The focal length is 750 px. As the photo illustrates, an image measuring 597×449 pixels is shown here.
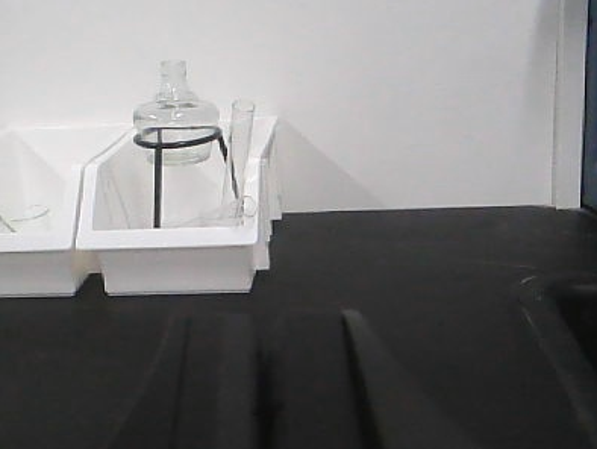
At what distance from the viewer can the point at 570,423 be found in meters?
0.457

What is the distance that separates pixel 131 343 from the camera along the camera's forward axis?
57.0 cm

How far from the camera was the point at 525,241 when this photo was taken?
72.2 cm

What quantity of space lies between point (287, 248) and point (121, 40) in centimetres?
29.1

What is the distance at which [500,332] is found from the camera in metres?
0.560

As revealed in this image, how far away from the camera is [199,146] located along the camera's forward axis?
0.657 meters

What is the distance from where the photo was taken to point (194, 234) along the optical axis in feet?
1.993

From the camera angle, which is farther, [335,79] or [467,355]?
[335,79]

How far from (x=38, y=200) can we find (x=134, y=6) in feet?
0.789

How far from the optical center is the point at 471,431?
454 millimetres

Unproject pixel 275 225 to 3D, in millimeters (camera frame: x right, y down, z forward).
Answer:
(-26, 1, 805)

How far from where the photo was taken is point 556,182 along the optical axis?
80.8 centimetres

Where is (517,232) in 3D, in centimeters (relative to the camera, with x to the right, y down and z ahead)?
(21.3, 0.7, 74.4)

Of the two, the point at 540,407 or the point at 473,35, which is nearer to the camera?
the point at 540,407

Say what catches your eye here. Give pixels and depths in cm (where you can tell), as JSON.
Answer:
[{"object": "black tripod", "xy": [158, 185], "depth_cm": 64.5}, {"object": "beaker", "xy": [238, 153]}]

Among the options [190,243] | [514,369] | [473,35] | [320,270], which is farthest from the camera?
[473,35]

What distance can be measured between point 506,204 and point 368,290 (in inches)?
10.29

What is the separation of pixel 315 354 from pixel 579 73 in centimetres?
74.1
